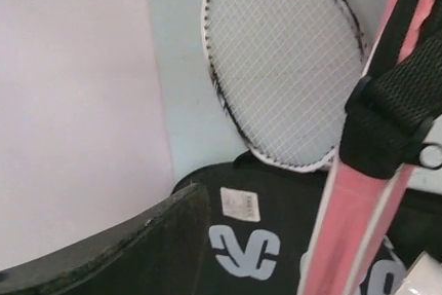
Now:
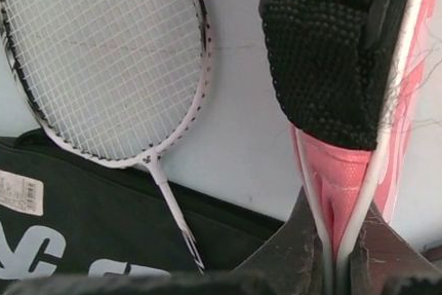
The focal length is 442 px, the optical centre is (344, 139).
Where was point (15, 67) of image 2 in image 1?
[225, 106]
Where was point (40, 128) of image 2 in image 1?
[248, 150]
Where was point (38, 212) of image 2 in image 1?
[256, 218]
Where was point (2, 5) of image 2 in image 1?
[210, 61]
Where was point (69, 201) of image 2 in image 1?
[277, 207]
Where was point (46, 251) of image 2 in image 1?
[266, 250]
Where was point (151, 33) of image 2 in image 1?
[318, 53]
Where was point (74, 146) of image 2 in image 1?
[274, 160]
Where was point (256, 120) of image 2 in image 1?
hidden
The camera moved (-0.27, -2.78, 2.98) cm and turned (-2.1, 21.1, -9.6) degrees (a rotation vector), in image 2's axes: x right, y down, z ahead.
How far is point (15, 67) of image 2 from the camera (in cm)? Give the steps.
Match in image 1: (225, 106)
Lens distortion: small
Without the rotation = (225, 106) rotated by (2.1, -21.1, 9.6) degrees = (32, 43)
Disparity in y = 43 − 67 = -24 px
Pixels from centre = 43 − 139 = -96 px
Depth = (focal length × move down − pixels from centre × move ahead) ÷ disparity = (442 × (-2.78) − (-96) × 2.98) ÷ (-24) = (-1228.76 − (-286.08)) ÷ (-24) = -942.68 ÷ (-24) = 39.3 cm
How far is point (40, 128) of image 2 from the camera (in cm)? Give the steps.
Match in image 1: (248, 150)
Lens distortion: small
Without the rotation = (248, 150) rotated by (2.1, -21.1, 9.6) degrees = (55, 100)
Disparity in y = 100 − 128 = -28 px
Pixels from centre = 100 − 139 = -39 px
Depth = (focal length × move down − pixels from centre × move ahead) ÷ disparity = (442 × (-2.78) − (-39) × 2.98) ÷ (-28) = (-1228.76 − (-116.22)) ÷ (-28) = -1112.54 ÷ (-28) = 39.7 cm
